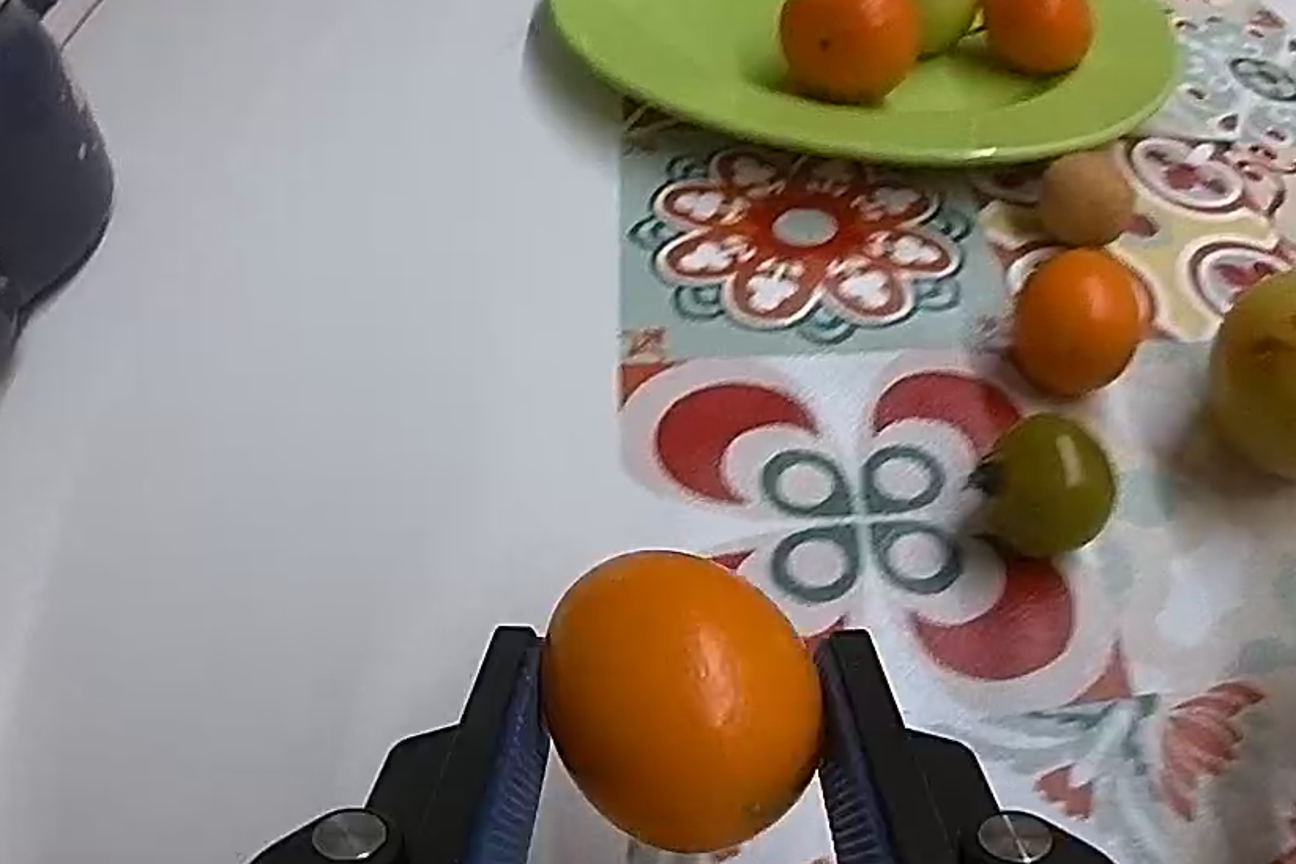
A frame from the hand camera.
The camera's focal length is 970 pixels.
Determine whether the orange at column 677, row 688 is narrower than 4 cm.
Yes.
The orange at column 677, row 688 — depth, in centimetres?
9.6 cm.
